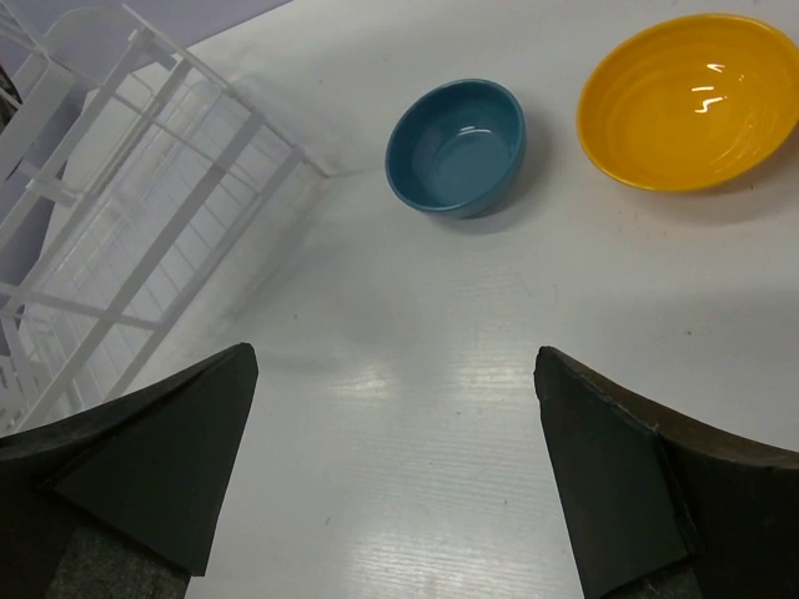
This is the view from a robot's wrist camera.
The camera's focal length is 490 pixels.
Advance the TCP 20 inches along its approach direction: would it remain short of the teal bowl seen at column 455, row 146? Return a boolean. Answer: false
sideways move needed to align with the teal bowl seen at column 455, row 146? Answer: right: 1.7 inches
